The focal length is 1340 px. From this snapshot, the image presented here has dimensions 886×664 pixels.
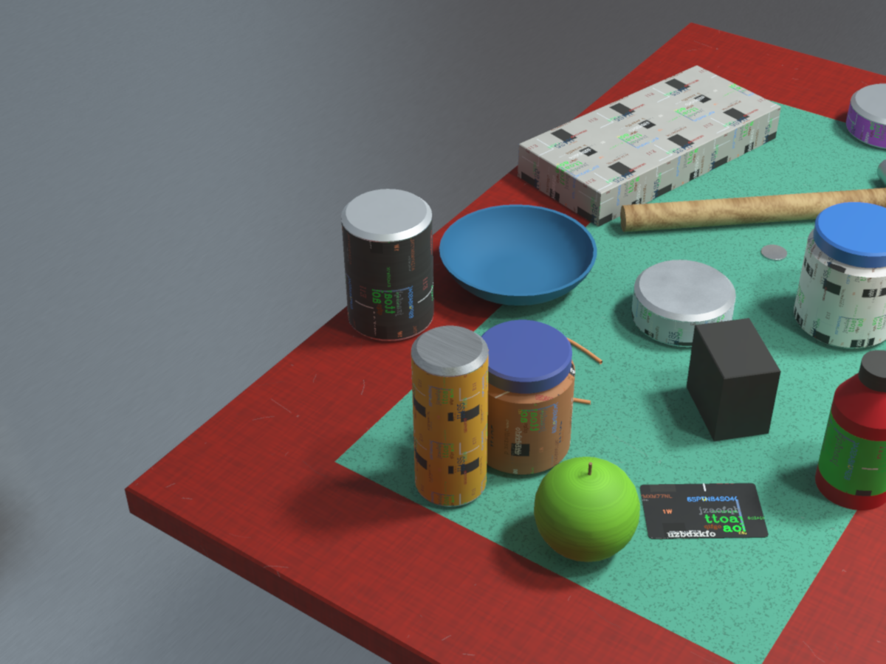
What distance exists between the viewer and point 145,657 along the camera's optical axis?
1739 millimetres

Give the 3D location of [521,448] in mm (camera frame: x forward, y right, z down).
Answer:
(983, 58, 86)

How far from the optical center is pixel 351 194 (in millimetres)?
2589

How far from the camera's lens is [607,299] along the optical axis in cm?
117.4

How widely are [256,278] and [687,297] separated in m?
1.37

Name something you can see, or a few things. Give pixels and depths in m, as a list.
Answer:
- box [732, 379]: 0.994 m
- jar [528, 396]: 0.955 m

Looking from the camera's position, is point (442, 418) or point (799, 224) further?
point (799, 224)

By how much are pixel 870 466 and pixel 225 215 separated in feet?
5.81

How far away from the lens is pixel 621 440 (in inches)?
40.76

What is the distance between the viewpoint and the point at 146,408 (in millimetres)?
2115

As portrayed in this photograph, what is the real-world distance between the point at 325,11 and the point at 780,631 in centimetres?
256.7

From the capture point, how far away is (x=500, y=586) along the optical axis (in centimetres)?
92.3

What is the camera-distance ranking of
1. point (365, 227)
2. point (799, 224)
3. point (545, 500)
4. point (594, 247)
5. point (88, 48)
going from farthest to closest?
point (88, 48) → point (799, 224) → point (594, 247) → point (365, 227) → point (545, 500)

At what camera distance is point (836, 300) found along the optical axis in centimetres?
108.7

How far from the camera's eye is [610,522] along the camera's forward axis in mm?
899

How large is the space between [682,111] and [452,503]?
56.3 cm

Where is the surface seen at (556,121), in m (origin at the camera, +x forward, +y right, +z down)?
(2.798, 0.237, -0.440)

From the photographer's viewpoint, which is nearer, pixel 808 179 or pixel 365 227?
pixel 365 227
